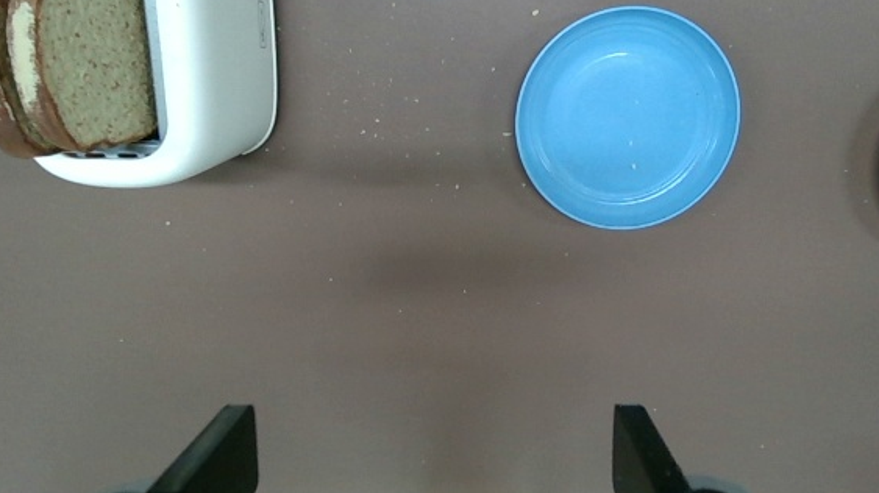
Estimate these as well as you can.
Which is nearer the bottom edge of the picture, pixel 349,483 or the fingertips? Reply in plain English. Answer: Pixel 349,483 is nearer the bottom of the picture than the fingertips.
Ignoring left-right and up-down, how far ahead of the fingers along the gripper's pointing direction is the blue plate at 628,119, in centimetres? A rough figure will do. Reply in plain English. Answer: Measured along the approach axis, the fingertips are short of the blue plate at 628,119 by 40 cm.
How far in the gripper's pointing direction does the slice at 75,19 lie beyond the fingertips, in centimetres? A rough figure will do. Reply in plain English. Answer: The forward offset of the slice at 75,19 from the gripper's fingertips along the gripper's pointing direction is 18 cm.
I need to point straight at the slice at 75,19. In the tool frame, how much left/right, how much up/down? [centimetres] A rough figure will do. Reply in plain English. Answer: The in-plane displacement from the gripper axis to the slice at 75,19 amounts to 21 cm to the left and 14 cm up.
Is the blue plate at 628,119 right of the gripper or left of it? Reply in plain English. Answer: The blue plate at 628,119 is positioned to the gripper's right.
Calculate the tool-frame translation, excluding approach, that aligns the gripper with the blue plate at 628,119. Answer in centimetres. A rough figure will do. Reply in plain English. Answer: The in-plane displacement from the gripper axis to the blue plate at 628,119 amounts to 15 cm to the right and 9 cm up.
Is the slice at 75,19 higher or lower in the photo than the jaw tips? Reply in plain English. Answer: The slice at 75,19 is higher in the photo.
